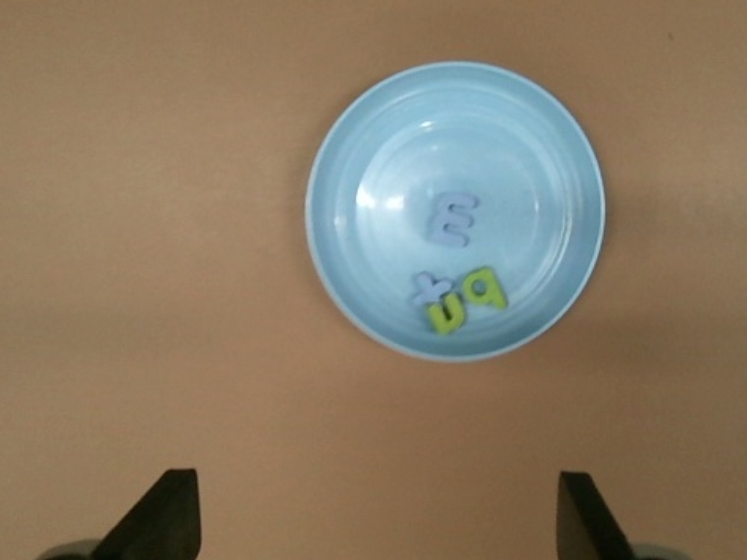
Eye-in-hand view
the blue plate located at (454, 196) forward offset from fingertips along the gripper's axis:
0.268 meters
the blue plate alignment move from the tool axis:
right: 0.036 meters and up: 0.093 meters
